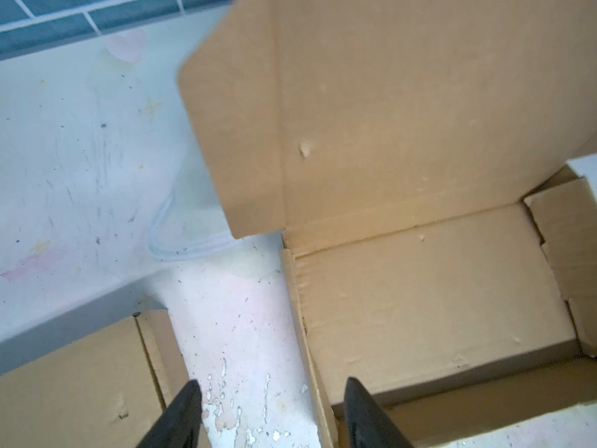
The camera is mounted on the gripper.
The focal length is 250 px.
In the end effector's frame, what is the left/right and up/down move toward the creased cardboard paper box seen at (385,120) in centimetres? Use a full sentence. The lateral and vertical move bringing the gripper in line with the creased cardboard paper box seen at (385,120) is 7.4 cm right and 8.2 cm up.
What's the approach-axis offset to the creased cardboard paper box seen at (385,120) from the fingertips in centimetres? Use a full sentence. Measured along the approach axis, the fingertips are short of the creased cardboard paper box seen at (385,120) by 11.0 cm.
